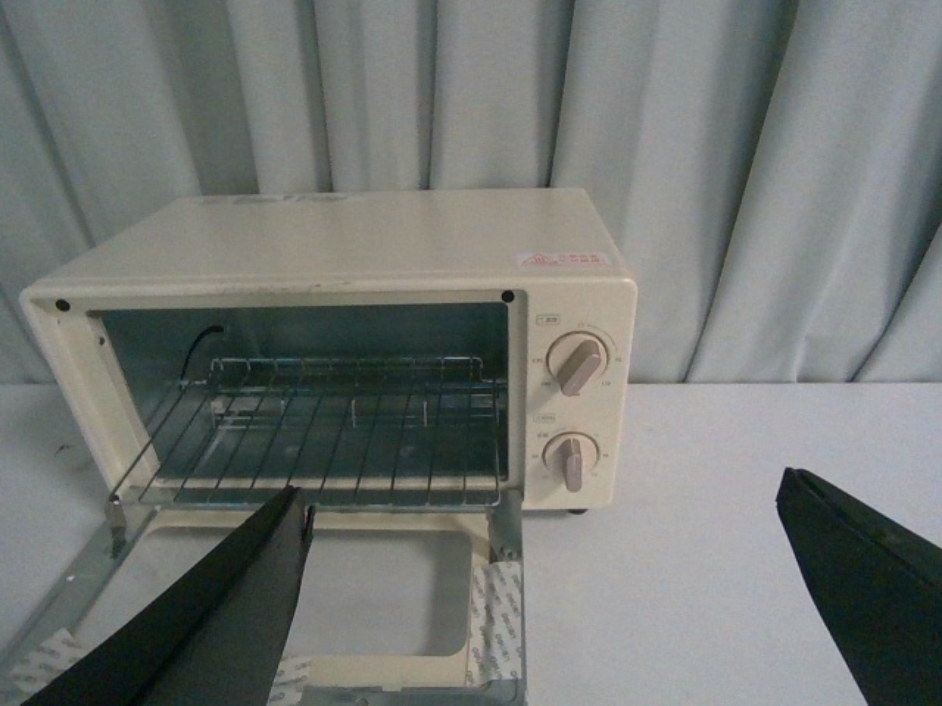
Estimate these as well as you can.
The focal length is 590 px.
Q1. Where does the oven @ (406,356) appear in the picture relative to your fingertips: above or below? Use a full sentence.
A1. The oven @ (406,356) appears above the fingertips in the picture.

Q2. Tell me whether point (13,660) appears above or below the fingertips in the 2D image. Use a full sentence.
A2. In the 2D image, point (13,660) is below the fingertips.

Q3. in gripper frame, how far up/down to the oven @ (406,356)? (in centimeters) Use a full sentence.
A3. The TCP, moving up or down in the gripper's own frame to center on the oven @ (406,356), needs to go 19.8 cm down.

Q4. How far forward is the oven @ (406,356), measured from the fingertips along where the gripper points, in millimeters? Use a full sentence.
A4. Along the gripper's pointing direction, the oven @ (406,356) lies ahead of the fingertips by 393 mm.

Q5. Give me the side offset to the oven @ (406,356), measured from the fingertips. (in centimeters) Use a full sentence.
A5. The horizontal offset in the image from the tool tip to the oven @ (406,356) is 6.9 cm left.

